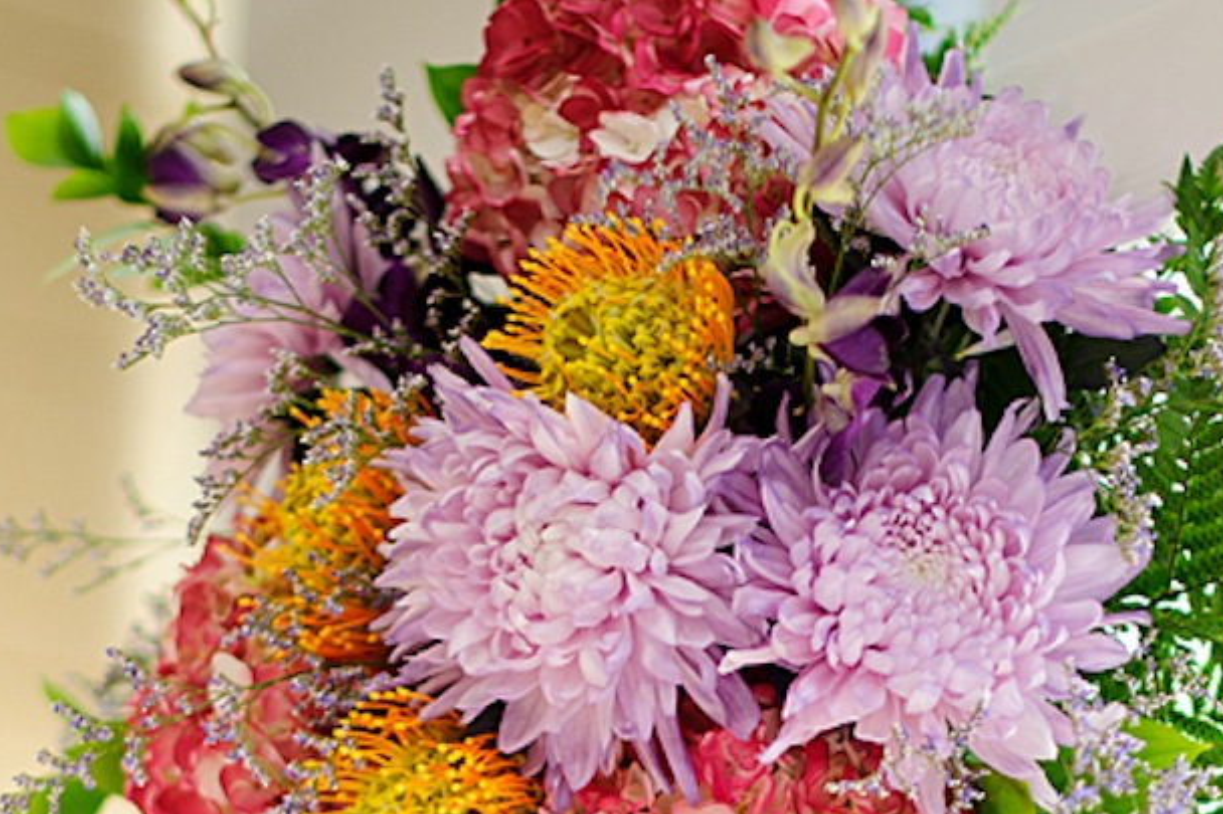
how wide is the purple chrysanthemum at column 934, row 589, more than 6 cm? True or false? true
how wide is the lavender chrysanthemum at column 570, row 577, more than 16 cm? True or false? false
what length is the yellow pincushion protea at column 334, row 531 about 7.9 cm
